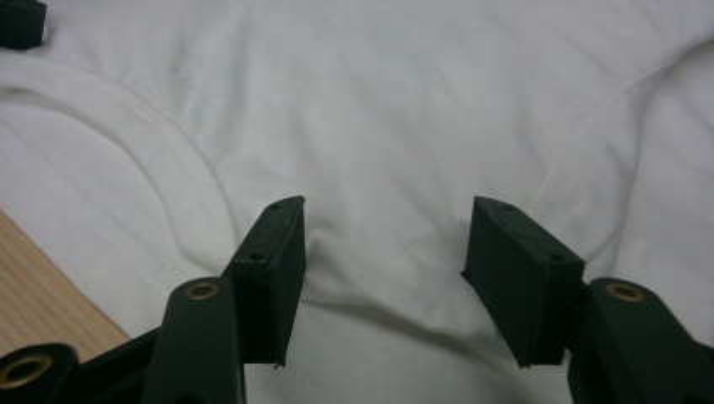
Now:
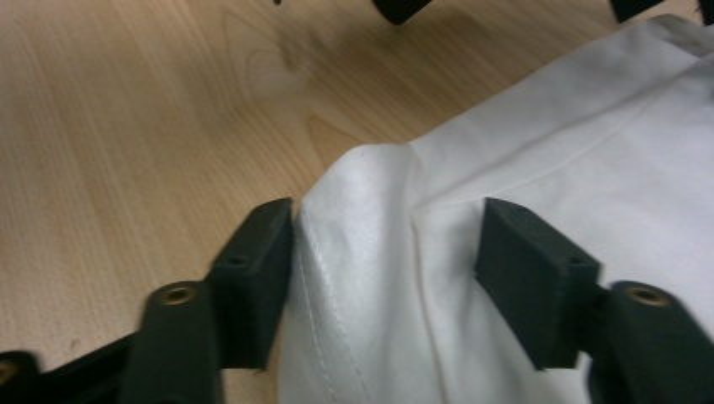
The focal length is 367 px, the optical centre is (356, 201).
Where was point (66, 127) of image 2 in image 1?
out of view
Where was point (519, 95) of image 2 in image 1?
out of view
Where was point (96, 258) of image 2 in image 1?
out of view
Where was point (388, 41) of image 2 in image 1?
out of view
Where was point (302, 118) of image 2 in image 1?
out of view
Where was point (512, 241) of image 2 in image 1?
on the gripper
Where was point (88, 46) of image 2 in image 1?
out of view
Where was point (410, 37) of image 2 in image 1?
out of view
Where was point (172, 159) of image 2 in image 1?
out of view
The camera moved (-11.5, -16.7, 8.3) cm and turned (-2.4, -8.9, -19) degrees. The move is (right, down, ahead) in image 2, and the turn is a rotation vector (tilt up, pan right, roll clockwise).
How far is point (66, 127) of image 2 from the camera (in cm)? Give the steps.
Same point in image 1: out of view, so can't triangulate
Estimated depth ≈ 13.2 cm
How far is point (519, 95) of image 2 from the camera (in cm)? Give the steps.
Same point in image 1: out of view, so can't triangulate
Estimated depth ≈ 14.0 cm
